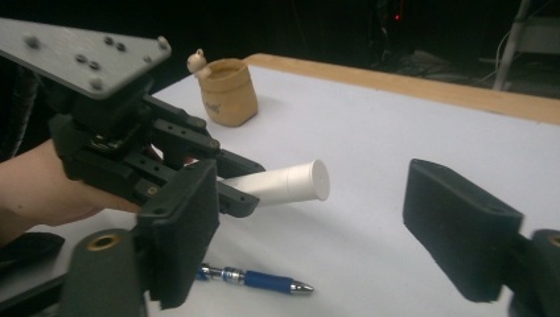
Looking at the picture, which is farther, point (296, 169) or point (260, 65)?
point (260, 65)

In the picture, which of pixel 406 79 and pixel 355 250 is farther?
pixel 406 79

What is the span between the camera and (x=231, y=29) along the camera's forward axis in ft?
3.912

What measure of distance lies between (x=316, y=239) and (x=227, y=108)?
0.775ft

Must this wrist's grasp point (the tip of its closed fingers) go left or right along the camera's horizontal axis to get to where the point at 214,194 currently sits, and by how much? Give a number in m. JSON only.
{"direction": "left", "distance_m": 0.030}

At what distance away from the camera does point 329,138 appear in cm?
36.8

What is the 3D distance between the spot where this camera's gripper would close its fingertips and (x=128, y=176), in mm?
115

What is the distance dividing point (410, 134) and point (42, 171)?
1.162 feet

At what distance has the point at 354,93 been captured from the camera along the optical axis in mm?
447

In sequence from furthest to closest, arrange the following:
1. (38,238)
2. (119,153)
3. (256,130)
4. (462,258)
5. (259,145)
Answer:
(256,130)
(259,145)
(38,238)
(119,153)
(462,258)

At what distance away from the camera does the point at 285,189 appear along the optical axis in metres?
0.185

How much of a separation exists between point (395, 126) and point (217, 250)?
26.0 centimetres

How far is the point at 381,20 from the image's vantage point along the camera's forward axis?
5.803 feet

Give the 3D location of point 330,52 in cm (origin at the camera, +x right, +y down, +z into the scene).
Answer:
(29.5, -61.7, 166.6)

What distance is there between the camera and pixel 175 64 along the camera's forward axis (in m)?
1.014

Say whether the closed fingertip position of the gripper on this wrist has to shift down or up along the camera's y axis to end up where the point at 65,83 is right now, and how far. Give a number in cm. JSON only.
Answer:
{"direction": "up", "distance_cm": 4.2}

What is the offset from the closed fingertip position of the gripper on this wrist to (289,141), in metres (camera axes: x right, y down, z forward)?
(0.004, -0.028, 0.264)

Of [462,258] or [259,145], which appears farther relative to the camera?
[259,145]

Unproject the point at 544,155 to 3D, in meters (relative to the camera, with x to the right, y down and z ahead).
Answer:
(0.263, -0.003, 0.283)

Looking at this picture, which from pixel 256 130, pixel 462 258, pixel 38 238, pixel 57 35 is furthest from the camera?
pixel 256 130

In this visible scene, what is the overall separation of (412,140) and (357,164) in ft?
0.250

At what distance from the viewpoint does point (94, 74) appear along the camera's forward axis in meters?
0.140

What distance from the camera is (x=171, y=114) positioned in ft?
0.706

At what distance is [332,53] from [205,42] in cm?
83.3

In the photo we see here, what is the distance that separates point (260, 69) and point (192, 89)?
0.146 m

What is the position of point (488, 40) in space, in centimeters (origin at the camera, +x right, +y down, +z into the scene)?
(108.0, -61.3, 147.9)

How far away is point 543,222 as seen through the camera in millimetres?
228
